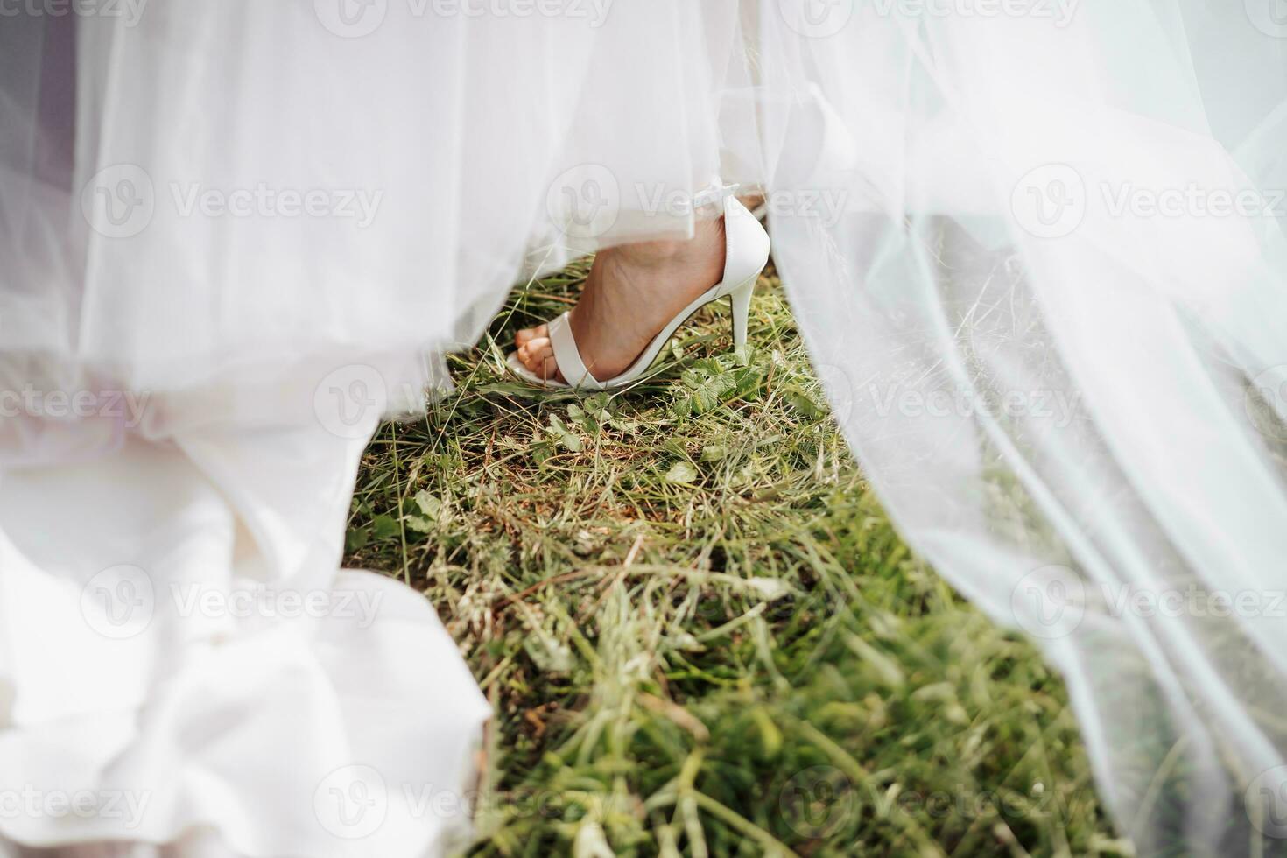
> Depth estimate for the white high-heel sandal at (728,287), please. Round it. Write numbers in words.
thirty-two inches
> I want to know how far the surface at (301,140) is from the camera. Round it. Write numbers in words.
twenty-three inches
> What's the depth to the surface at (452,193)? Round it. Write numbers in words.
twenty-four inches
